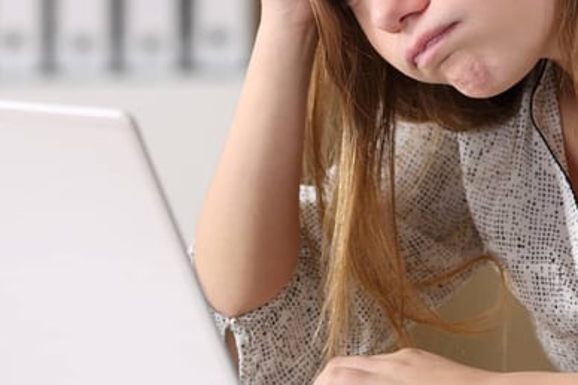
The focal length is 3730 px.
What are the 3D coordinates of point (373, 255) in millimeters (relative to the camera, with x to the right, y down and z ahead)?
(58, 44, 2596)

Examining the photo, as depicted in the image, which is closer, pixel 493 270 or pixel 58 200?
pixel 58 200

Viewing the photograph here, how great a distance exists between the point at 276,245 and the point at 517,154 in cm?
20

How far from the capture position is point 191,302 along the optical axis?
154cm

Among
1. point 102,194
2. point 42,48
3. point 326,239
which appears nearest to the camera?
point 102,194

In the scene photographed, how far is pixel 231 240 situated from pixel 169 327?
39.6 inches

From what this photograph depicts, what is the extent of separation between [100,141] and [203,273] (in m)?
1.09

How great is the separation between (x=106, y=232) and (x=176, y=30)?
3.91 m

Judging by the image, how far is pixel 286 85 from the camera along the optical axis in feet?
8.49

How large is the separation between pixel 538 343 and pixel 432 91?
521mm

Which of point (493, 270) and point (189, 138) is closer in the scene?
point (493, 270)

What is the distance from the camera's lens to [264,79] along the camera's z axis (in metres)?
2.59

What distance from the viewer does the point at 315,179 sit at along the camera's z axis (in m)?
2.68

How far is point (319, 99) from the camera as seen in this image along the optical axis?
8.68 feet

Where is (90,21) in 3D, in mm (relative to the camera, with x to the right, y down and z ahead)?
(-288, -247, 5402)

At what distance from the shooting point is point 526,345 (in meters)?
3.12

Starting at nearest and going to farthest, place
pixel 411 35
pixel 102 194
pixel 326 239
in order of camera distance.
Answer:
pixel 102 194 → pixel 411 35 → pixel 326 239

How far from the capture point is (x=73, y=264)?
159 centimetres

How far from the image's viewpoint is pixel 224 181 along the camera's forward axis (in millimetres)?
2584

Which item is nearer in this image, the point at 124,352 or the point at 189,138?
the point at 124,352

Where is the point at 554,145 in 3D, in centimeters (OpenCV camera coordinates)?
(19, -3, 261)

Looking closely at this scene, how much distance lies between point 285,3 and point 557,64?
0.22 m

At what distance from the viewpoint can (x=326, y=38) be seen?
2529mm
